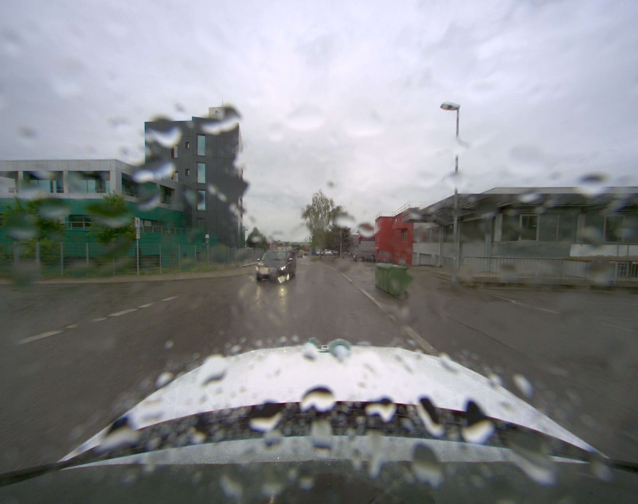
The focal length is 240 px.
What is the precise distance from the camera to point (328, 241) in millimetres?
51480

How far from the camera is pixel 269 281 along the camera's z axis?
14.3 metres

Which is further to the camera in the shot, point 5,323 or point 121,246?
point 121,246

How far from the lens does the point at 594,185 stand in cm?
1651

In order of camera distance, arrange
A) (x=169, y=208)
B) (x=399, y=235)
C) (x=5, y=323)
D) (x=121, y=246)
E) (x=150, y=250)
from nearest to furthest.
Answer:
(x=5, y=323) → (x=121, y=246) → (x=150, y=250) → (x=169, y=208) → (x=399, y=235)

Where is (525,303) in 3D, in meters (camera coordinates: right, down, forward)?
(6.25, 1.54, 7.26)

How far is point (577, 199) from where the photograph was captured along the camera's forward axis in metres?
13.8

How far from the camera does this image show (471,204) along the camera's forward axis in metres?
16.5

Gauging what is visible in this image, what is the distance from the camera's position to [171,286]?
12665 mm

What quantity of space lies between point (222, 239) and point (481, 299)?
3592cm

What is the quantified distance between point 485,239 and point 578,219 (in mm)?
5776

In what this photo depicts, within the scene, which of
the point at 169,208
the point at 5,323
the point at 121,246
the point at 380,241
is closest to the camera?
the point at 5,323

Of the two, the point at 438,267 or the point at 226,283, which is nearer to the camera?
the point at 226,283

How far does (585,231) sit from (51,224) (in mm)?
37850

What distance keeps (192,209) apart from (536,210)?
39.2 meters

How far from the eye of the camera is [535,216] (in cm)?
2090

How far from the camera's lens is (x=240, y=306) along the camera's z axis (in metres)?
7.17

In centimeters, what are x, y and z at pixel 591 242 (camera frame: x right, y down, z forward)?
(1904, -66, 1663)

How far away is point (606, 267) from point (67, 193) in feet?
162

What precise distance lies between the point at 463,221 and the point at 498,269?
20.8 ft

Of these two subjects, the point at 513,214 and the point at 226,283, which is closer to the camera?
the point at 226,283

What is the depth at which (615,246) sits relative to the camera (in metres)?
16.3

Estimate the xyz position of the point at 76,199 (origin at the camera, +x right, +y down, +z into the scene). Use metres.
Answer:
(-26.58, -5.66, 27.35)
